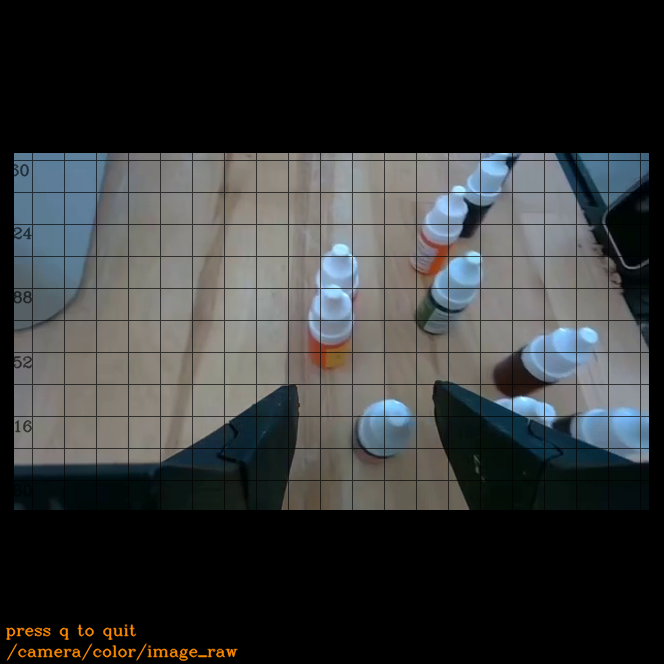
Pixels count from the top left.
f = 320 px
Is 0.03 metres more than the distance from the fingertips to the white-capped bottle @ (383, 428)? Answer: Yep
